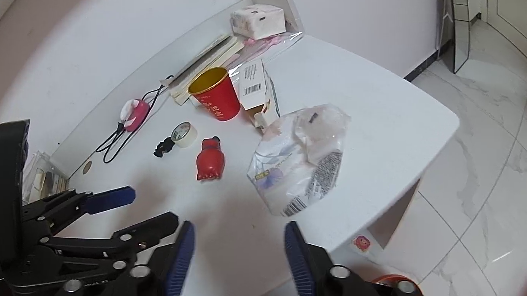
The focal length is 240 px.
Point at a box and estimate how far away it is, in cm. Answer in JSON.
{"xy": [257, 21], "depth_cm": 44.2}
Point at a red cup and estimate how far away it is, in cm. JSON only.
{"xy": [213, 88], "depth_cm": 35.3}
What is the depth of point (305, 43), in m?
0.45
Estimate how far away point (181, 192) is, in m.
0.37
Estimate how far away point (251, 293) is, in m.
0.23
